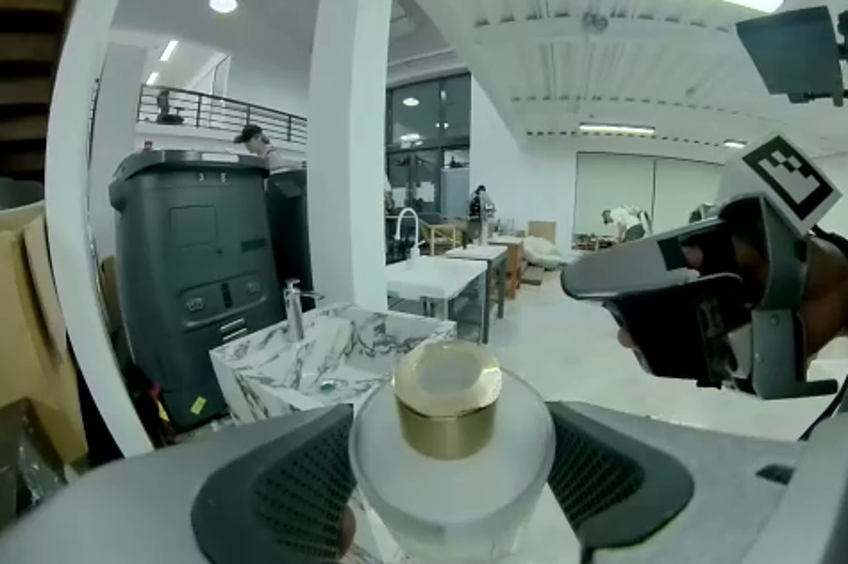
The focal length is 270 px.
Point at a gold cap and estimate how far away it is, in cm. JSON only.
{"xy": [448, 398], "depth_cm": 6.5}
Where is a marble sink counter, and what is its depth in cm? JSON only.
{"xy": [324, 359], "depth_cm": 73.8}
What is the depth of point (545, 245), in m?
5.597
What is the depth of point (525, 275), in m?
4.571
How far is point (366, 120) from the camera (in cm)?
93.4
